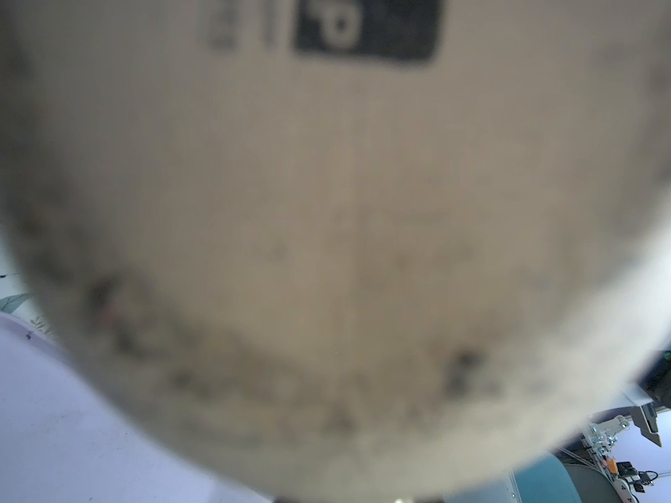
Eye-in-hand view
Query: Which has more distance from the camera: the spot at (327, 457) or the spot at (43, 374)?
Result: spot at (43, 374)
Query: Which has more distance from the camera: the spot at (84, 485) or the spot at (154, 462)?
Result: spot at (154, 462)
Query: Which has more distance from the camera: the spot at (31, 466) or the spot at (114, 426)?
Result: spot at (114, 426)
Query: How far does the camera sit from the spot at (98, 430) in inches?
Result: 8.9
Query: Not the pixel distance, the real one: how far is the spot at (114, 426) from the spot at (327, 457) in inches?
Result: 10.5
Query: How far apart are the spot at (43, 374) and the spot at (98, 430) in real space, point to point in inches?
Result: 2.1
